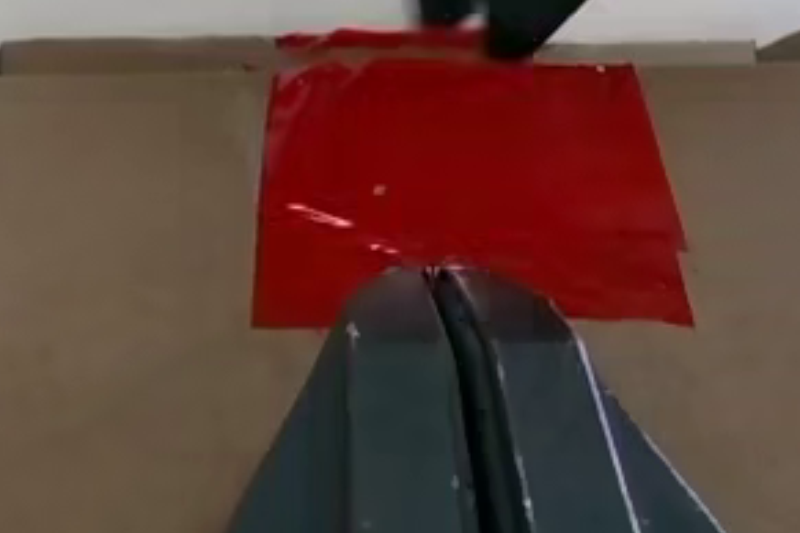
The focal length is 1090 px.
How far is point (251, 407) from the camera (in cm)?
9.9
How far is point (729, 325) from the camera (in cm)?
11.0
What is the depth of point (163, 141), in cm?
12.5
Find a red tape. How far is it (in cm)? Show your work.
Pixel: (468, 188)
Endpoints: (261, 180), (665, 177)
Size in pixels = √((665 − 261)² + (180 − 177)²) = 404 px
True size ≈ 4.6 cm
Distance = focal length × true size ÷ size in pixels = 1090 × 4.6 ÷ 404 = 12.4 cm
